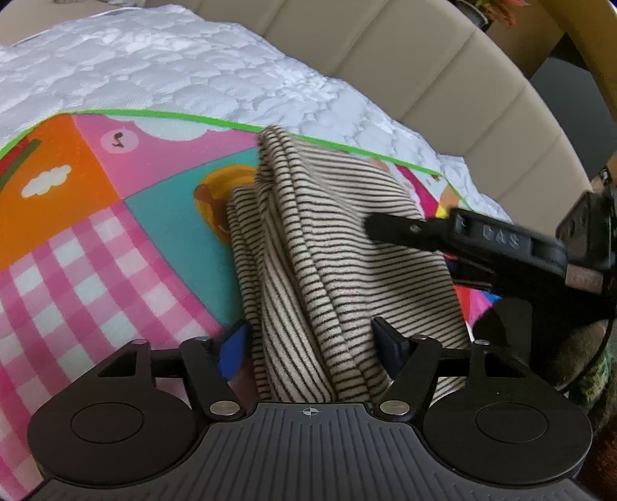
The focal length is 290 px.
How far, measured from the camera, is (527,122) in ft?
1.679

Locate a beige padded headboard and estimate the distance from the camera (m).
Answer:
(424, 69), 0.498 m

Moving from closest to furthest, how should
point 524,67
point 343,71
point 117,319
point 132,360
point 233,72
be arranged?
point 132,360
point 117,319
point 233,72
point 343,71
point 524,67

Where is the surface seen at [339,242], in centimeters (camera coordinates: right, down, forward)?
(1.5, -0.6, 14.2)

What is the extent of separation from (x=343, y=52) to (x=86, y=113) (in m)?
0.530

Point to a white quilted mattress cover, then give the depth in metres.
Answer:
(174, 66), 0.280 metres

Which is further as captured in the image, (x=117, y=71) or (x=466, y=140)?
(x=466, y=140)

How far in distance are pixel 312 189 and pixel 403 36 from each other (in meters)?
0.568

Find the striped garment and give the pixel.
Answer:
[320, 239]

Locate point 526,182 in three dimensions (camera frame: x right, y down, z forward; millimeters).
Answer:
(603, -201, 619)

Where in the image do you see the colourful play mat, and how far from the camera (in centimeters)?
(96,231), 13.2 centimeters

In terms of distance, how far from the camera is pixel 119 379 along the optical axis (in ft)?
0.206

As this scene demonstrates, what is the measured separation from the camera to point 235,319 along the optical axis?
0.524 feet

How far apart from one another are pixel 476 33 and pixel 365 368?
70.9cm

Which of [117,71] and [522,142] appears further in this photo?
[522,142]

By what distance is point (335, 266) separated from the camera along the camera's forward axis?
136mm

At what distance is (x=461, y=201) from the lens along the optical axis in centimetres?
49.1

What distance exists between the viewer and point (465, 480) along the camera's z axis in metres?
0.036

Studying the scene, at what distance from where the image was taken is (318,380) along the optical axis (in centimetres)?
12.5

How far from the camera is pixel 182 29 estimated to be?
360 mm

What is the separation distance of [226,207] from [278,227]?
0.077 metres
